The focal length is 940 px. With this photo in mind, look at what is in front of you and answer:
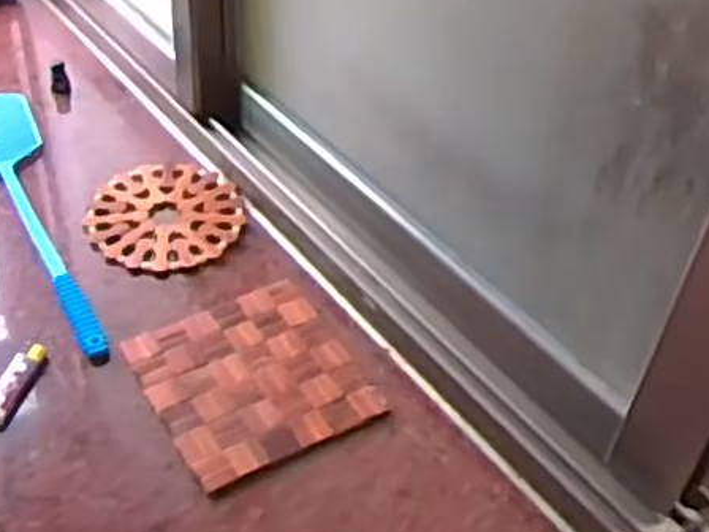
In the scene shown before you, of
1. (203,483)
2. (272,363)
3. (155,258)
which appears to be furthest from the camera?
(155,258)

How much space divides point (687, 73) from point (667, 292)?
0.480 ft

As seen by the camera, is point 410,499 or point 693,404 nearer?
point 693,404

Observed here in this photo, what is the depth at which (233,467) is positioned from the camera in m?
0.748

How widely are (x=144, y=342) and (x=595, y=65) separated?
0.456 meters

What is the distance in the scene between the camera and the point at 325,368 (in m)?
0.829

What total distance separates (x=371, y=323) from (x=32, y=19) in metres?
0.862

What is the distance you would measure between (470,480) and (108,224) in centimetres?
44.5

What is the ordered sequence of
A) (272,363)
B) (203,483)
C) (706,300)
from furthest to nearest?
(272,363)
(203,483)
(706,300)

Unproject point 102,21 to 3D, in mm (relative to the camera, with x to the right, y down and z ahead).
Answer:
(-329, -320, 1184)

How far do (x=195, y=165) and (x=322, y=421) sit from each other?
363 millimetres

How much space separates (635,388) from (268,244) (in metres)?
0.388

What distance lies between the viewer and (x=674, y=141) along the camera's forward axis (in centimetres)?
58.6

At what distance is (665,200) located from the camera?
61.1 centimetres

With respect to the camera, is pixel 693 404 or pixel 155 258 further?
pixel 155 258

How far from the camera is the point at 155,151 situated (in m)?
1.108

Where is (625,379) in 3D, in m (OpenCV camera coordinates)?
(0.188, 0.079, 0.698)

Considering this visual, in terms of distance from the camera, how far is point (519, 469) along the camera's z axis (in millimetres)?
772

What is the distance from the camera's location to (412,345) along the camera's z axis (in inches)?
33.42

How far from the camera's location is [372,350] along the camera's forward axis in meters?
0.849

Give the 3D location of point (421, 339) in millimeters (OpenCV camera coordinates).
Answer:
(57, 64, 849)

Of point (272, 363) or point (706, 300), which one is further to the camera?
point (272, 363)

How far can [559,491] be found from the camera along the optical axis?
0.754m
